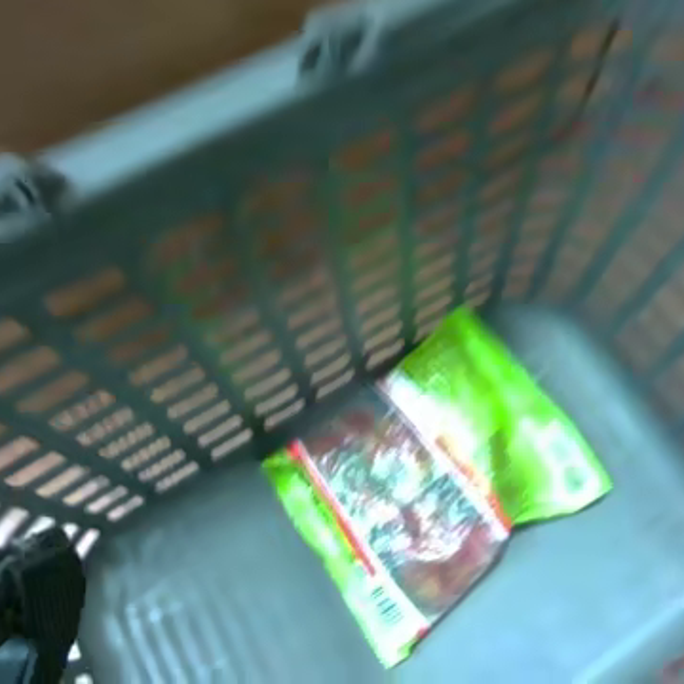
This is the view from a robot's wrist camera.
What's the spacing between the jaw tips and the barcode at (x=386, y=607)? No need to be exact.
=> ~26 cm
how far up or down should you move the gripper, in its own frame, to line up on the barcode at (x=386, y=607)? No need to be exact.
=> 20 cm down
